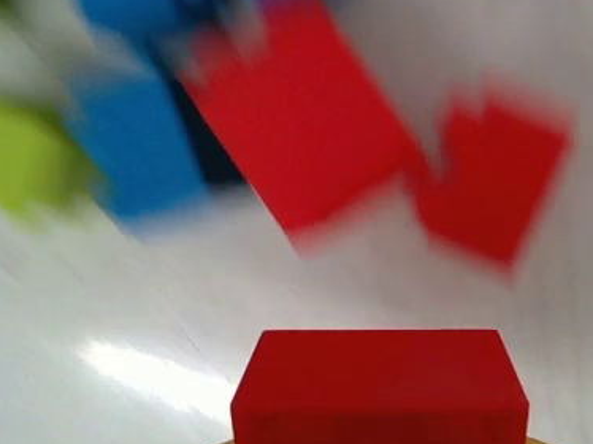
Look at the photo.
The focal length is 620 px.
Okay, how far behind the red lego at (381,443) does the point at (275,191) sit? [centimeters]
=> 6.2 cm
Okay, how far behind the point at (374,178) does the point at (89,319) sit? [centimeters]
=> 5.3 cm
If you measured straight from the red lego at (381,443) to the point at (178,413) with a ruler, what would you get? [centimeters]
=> 11.6 cm
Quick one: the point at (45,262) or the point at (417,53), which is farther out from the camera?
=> The point at (45,262)
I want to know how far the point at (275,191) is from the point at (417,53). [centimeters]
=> 5.2 cm
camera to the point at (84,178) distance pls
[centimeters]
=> 15.0 cm
